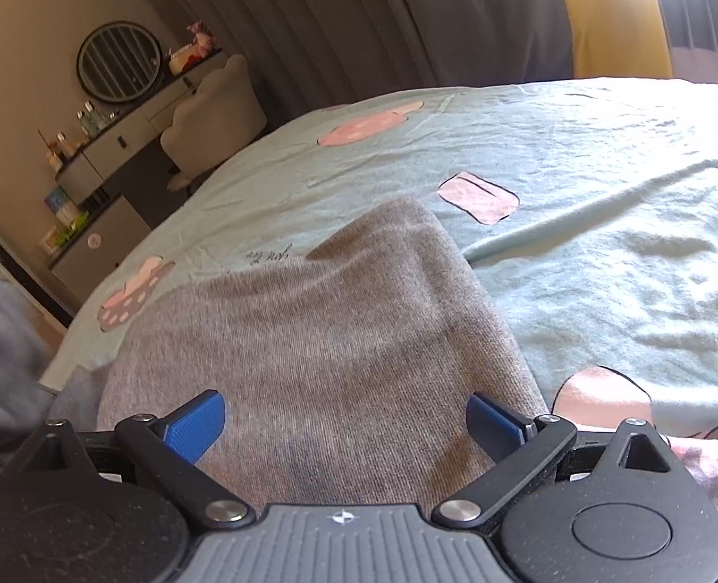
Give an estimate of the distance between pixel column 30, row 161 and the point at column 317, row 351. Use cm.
187.0
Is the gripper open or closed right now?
It is open.
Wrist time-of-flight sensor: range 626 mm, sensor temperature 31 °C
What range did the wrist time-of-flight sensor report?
The sensor reported a range of 626 mm.
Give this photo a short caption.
Gripper over grey-brown fabric on a bed
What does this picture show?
A robot gripper with blue pads is in front of a grey-brown piece of fabric lying on a bed with a light blue patterned cover, with a vanity table, round mirror and chair in the background.
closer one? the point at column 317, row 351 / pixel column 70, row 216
point at column 317, row 351
